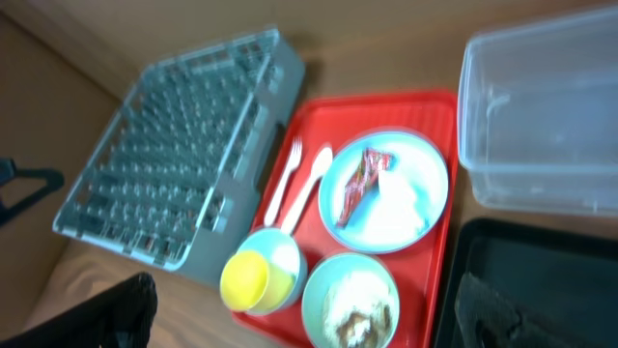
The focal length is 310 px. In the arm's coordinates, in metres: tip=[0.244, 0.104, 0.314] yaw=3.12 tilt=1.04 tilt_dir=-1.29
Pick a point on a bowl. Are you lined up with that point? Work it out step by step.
Bowl: at (342, 264)
Spot straight below the gripper: (439, 340)
Gap right in the picture ≈ -0.099 m
Gap up in the picture ≈ 0.089 m
Picture right, in the arm's axes = (cos(yaw), sin(yaw)) = (cos(3.12), sin(3.12)) = (-1.000, 0.022)
Picture up, in the arm's axes = (-sin(yaw), cos(yaw)) = (-0.022, -1.000)
Move = gap right · picture right + gap up · picture up = -0.099 · (-1.000, 0.022) + 0.089 · (-0.022, -1.000) = (0.097, -0.091) m
Target = tip + move = (0.244, 0.104) + (0.097, -0.091) = (0.341, 0.013) m
Length of the move = √(0.097² + (-0.091)²) = 0.133 m
Lined up (within 0.02 m)? 0.133 ≥ 0.02, so no
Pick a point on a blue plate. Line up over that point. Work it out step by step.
Blue plate: at (398, 212)
Spot straight below the gripper: (439, 340)
Gap right in the picture ≈ -0.023 m
Gap up in the picture ≈ 0.158 m
Picture right, in the arm's axes = (cos(yaw), sin(yaw)) = (cos(3.12), sin(3.12)) = (-1.000, 0.022)
Picture up, in the arm's axes = (-sin(yaw), cos(yaw)) = (-0.022, -1.000)
Move = gap right · picture right + gap up · picture up = -0.023 · (-1.000, 0.022) + 0.158 · (-0.022, -1.000) = (0.020, -0.159) m
Target = tip + move = (0.244, 0.104) + (0.020, -0.159) = (0.264, -0.055) m
Length of the move = √(0.020² + (-0.159)²) = 0.160 m
Lined up before the move (within 0.02 m)? 0.160 ≥ 0.02, so no
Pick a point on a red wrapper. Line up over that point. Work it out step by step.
Red wrapper: at (377, 159)
Spot straight below the gripper: (439, 340)
Gap right in the picture ≈ -0.040 m
Gap up in the picture ≈ 0.242 m
Picture right, in the arm's axes = (cos(yaw), sin(yaw)) = (cos(3.12), sin(3.12)) = (-1.000, 0.022)
Picture up, in the arm's axes = (-sin(yaw), cos(yaw)) = (-0.022, -1.000)
Move = gap right · picture right + gap up · picture up = -0.040 · (-1.000, 0.022) + 0.242 · (-0.022, -1.000) = (0.035, -0.243) m
Target = tip + move = (0.244, 0.104) + (0.035, -0.243) = (0.279, -0.139) m
Length of the move = √(0.035² + (-0.243)²) = 0.246 m
Lined up before the move (within 0.02 m)? 0.246 ≥ 0.02, so no
